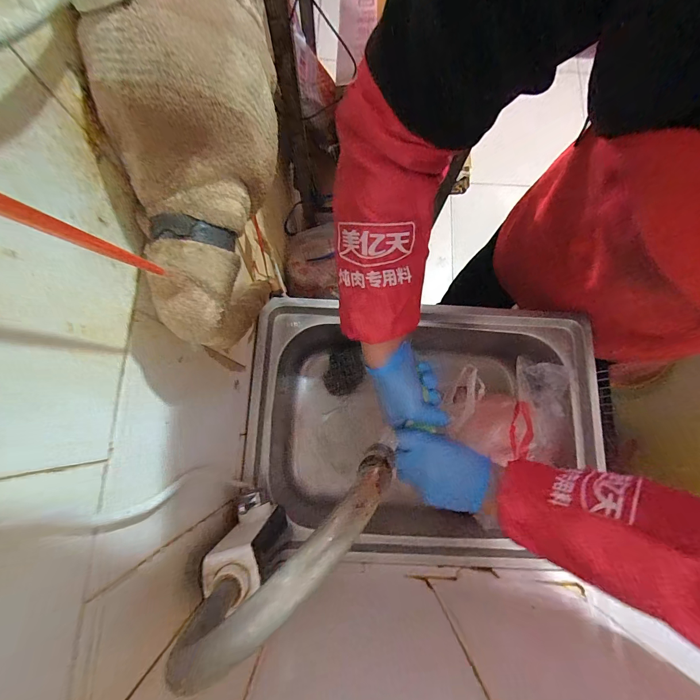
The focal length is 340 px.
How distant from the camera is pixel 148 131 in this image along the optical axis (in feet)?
0.666

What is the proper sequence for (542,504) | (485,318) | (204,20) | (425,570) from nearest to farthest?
(204,20) < (542,504) < (425,570) < (485,318)

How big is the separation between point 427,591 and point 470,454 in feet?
0.690

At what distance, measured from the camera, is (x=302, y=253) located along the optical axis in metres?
0.809

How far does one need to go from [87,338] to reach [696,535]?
44.4 centimetres

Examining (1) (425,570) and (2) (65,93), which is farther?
(1) (425,570)

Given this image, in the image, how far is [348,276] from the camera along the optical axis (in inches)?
14.12

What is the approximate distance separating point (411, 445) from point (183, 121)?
0.373 m

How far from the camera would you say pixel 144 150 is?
0.213 metres

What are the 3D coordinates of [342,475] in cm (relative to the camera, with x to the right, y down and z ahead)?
(-1.6, 26.4, 71.3)

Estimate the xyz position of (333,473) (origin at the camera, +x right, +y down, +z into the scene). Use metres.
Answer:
(-0.035, 0.259, 0.708)

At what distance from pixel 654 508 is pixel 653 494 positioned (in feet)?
0.065

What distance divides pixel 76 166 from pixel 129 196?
43mm

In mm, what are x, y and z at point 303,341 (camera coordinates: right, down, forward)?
(-101, -19, 740)

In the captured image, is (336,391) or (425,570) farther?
(336,391)

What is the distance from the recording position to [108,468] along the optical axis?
0.778 feet

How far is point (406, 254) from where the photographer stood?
0.349m

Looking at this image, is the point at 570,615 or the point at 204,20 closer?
the point at 204,20

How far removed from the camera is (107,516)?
227 mm

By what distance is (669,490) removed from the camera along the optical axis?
0.297 metres

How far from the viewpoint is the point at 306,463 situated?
69.9 cm

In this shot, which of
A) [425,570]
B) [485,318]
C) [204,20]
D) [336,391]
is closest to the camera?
[204,20]

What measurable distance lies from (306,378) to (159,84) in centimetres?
59.2
